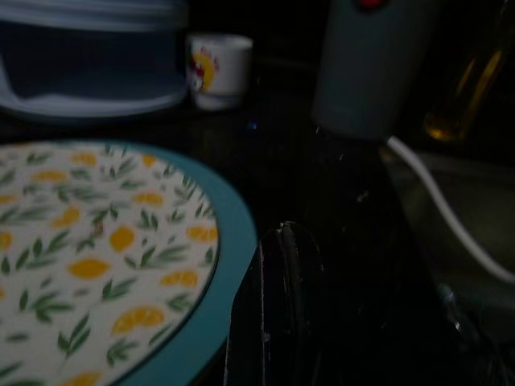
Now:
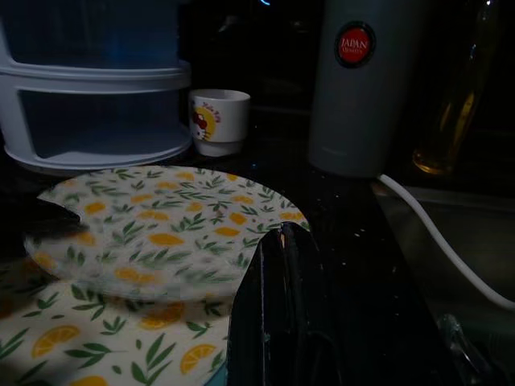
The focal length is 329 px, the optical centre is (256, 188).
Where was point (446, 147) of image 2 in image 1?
[461, 112]
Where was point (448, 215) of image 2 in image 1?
[456, 184]
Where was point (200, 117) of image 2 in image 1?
[197, 65]
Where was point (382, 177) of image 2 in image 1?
[390, 141]
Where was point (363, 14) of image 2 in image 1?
out of view
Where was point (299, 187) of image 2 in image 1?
[301, 147]
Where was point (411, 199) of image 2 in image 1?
[419, 167]
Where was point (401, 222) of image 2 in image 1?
[405, 189]
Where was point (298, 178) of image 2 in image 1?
[300, 137]
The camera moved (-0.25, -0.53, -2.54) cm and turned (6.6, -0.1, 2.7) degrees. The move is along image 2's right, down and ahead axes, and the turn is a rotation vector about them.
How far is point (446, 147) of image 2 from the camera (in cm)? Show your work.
Match in image 1: (461, 112)
Lens distortion: small
Without the rotation = (461, 112) rotated by (-6.6, 0.1, -2.7) degrees = (455, 142)
Disparity in x = 455 - 446 = 9 px, too small to triangulate
Estimated depth ≈ 45.9 cm
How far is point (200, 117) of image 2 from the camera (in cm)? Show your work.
Match in image 1: (197, 65)
Lens distortion: small
Without the rotation = (197, 65) rotated by (-6.6, 0.1, -2.7) degrees = (195, 109)
Disparity in y = 109 - 117 = -8 px, too small to triangulate
Estimated depth ≈ 43.1 cm
